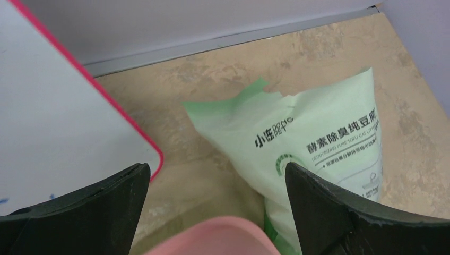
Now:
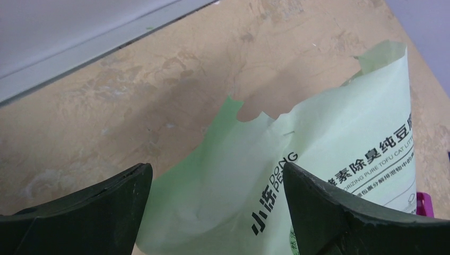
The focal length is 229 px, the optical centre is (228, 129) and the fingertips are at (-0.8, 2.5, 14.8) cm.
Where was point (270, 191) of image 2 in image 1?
[271, 133]
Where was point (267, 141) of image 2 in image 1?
[276, 106]
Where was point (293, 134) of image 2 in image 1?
[293, 108]
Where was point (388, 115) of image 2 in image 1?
[355, 106]
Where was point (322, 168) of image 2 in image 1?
[308, 133]
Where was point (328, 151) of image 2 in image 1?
[313, 121]
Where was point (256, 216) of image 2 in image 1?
[259, 137]
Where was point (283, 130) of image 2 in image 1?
[287, 103]
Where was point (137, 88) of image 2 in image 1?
[203, 79]
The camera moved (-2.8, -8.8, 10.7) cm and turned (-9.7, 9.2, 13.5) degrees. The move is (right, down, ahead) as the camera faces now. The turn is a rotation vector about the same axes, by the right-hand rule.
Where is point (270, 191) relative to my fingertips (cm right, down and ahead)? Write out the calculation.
Same point in image 1: (271, 133)
Lens distortion: small
Without the rotation = (271, 133) rotated by (9.7, -9.2, -13.5) degrees = (230, 89)
Disparity in y = 89 - 191 = -102 px
Pixels from centre = 89 - 129 = -40 px
Depth = (focal length * move down - pixels from centre * move ahead) / disparity = (229 * (-8.8) - (-40) * 10.7) / (-102) = (-2015.2 - (-428)) / (-102) = -1587.2 / (-102) = 15.6 cm
Right of the camera = (x - centre x) * depth / focal length = (270 - 228) * 15.6 / 229 = 2.9 cm
Down from the camera = (y - centre y) * depth / focal length = (191 - 129) * 15.6 / 229 = 4.2 cm
Offset = (right, down, depth) - fingertips = (2.9, 4.2, 15.6) - (-0.8, 2.5, 14.8) = (3.7, 1.7, 0.8) cm
Between the fingers? maybe
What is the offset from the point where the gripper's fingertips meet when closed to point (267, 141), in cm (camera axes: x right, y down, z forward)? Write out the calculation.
Same point in image 1: (276, 106)
Lens distortion: small
Without the rotation = (276, 106) rotated by (9.7, -9.2, -13.5) degrees = (228, 60)
Disparity in y = 60 - 141 = -81 px
Pixels from centre = 60 - 129 = -69 px
Depth = (focal length * move down - pixels from centre * move ahead) / disparity = (229 * (-8.8) - (-69) * 10.7) / (-81) = (-2015.2 - (-738.3)) / (-81) = -1276.9 / (-81) = 15.8 cm
Right of the camera = (x - centre x) * depth / focal length = (267 - 228) * 15.8 / 229 = 2.7 cm
Down from the camera = (y - centre y) * depth / focal length = (141 - 129) * 15.8 / 229 = 0.8 cm
Offset = (right, down, depth) - fingertips = (2.7, 0.8, 15.8) - (-0.8, 2.5, 14.8) = (3.5, -1.7, 1.0) cm
Between the fingers? no
